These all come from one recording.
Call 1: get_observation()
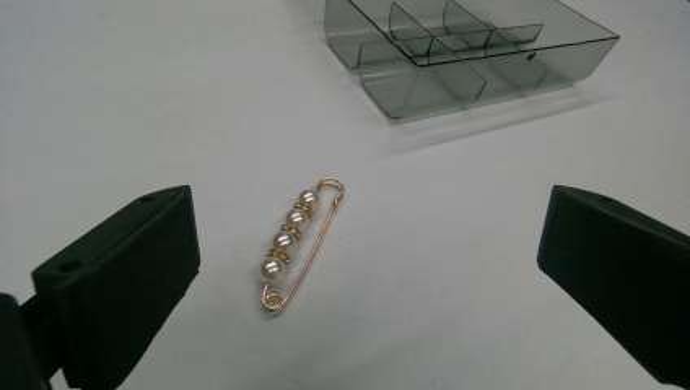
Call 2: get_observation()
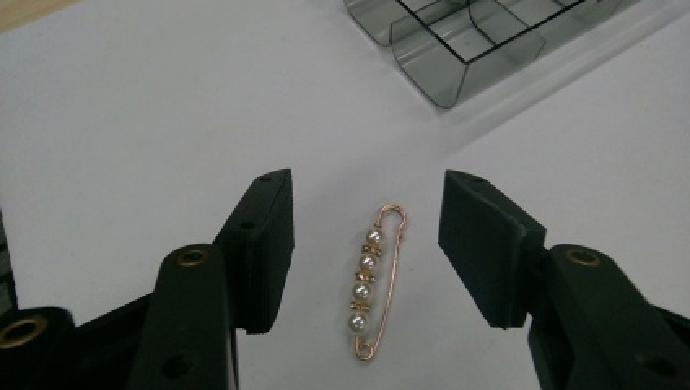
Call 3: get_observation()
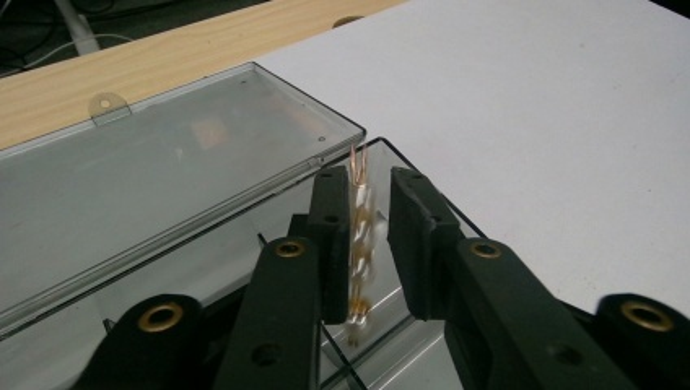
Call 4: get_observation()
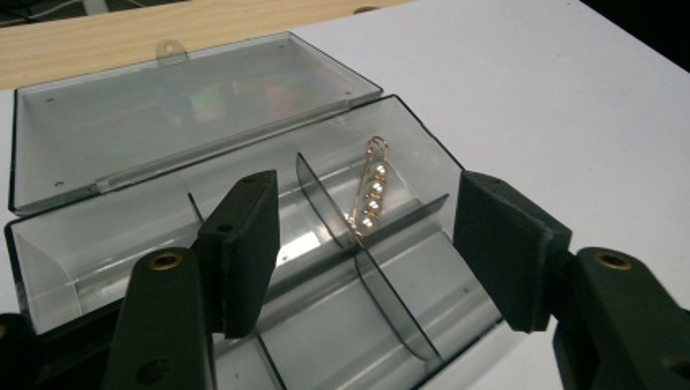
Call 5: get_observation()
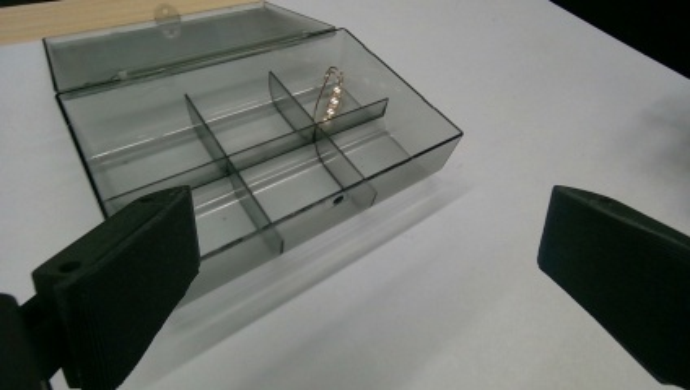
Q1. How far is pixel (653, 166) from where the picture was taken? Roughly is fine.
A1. 29 cm

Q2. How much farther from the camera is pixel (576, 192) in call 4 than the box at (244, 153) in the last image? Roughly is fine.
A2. 4 cm

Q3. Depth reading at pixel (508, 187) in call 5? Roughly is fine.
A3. 25 cm

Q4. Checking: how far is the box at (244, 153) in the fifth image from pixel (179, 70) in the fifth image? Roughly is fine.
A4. 7 cm

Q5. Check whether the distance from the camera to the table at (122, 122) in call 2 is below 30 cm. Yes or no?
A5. yes

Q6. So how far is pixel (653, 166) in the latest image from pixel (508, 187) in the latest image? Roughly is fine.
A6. 15 cm

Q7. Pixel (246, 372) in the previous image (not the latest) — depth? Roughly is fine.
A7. 15 cm

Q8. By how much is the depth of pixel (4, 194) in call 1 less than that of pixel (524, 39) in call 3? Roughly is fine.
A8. 12 cm

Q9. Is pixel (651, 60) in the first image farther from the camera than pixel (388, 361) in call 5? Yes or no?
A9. yes

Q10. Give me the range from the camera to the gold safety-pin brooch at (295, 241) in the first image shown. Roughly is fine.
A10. 16 cm

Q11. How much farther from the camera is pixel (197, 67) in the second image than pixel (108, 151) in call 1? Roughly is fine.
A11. 6 cm

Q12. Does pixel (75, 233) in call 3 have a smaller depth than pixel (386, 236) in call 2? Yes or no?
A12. yes

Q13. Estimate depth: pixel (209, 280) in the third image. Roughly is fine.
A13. 15 cm

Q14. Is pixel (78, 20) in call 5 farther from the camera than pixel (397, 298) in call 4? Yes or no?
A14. yes

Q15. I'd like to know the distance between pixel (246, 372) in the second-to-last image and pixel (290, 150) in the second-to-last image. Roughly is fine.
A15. 11 cm

